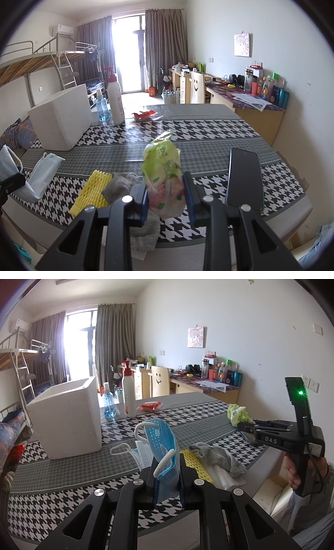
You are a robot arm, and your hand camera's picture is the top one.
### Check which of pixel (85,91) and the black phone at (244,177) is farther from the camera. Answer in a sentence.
Of the two, pixel (85,91) and the black phone at (244,177), the farther is pixel (85,91).

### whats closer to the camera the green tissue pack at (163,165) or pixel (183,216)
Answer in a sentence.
When the green tissue pack at (163,165) and pixel (183,216) are compared by distance to the camera, the closer is the green tissue pack at (163,165).

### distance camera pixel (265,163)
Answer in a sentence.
The camera depth at pixel (265,163) is 0.246 meters.

